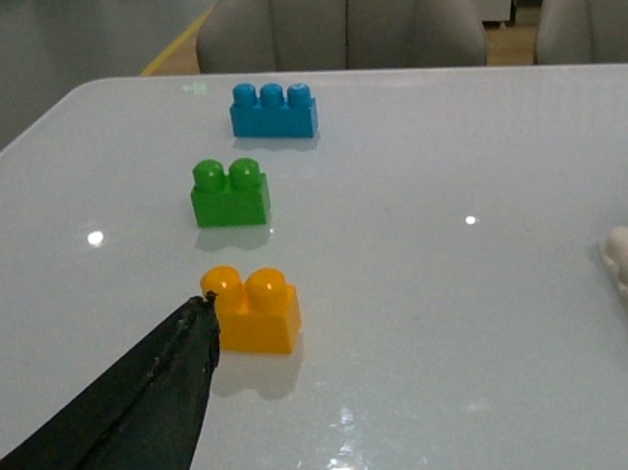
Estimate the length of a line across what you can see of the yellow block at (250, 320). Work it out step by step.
Physical size ≈ 5.7 cm
Endpoints: (250, 274), (250, 353)
Size in the image = 353 - 274 = 79 px
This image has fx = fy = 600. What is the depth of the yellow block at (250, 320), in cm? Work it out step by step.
Distance from the camera = focal length × physical size / size in the image = 600 × 5.7 / 79 = 43.3 cm
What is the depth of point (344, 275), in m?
0.492
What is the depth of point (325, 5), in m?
0.954
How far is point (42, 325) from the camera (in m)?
0.454
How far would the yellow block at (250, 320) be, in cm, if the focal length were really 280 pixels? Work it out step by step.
Distance from the camera = focal length × physical size / size in the image = 280 × 5.7 / 79 = 20.2 cm
